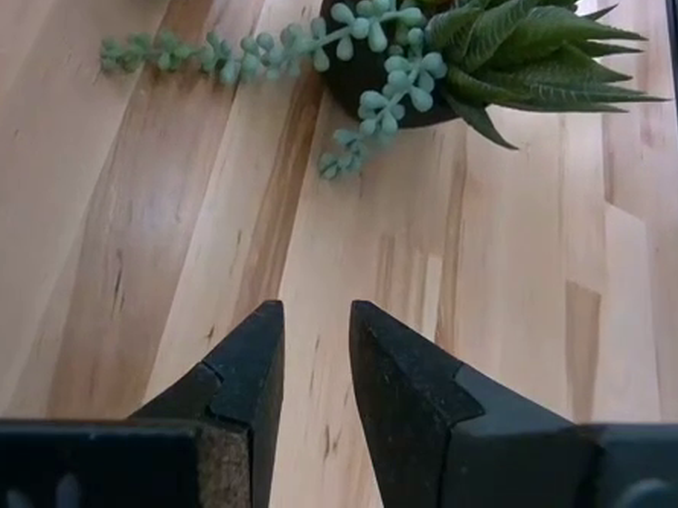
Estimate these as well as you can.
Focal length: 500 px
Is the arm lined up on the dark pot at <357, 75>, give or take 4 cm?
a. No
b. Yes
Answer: a.
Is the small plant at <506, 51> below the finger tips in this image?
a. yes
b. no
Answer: b.
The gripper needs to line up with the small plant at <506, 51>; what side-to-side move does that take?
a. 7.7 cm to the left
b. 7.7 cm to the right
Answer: b.
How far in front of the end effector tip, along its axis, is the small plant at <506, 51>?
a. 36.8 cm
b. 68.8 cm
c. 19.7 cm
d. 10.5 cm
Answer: d.
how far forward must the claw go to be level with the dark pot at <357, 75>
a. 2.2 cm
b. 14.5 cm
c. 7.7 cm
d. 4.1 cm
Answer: b.
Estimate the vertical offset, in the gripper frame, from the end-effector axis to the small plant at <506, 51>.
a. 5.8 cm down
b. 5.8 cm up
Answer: b.
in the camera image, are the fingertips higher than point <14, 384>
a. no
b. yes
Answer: b.
